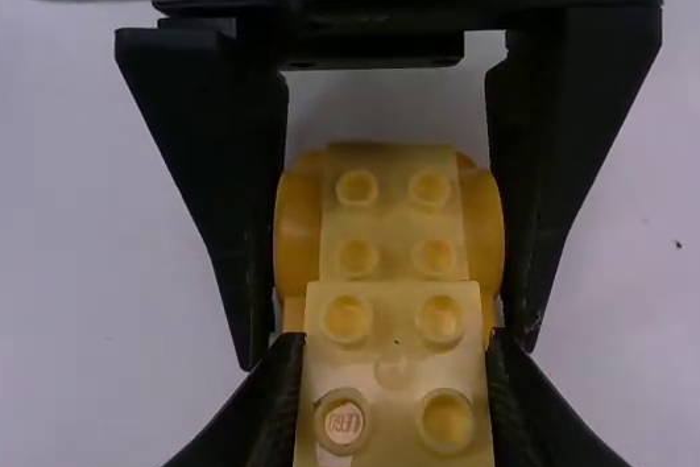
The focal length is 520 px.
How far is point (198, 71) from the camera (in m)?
0.09
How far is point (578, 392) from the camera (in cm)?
13.6
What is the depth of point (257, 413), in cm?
6.7
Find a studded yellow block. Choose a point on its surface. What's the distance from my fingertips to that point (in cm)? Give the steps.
Where the fingertips would meet: pixel (398, 362), depth ≈ 9.5 cm
Studded yellow block: pixel (394, 410), depth ≈ 8.4 cm
Ahead = object depth − fingertip depth = 8.4 − 9.5 = -1.1 cm
Right of the fingertips ≈ -0.1 cm
Down from the fingertips ≈ 0.4 cm
Total distance = √(ahead² + right² + down²) = √((-1.1)² + (-0.1)² + 0.4²) = 1.2 cm
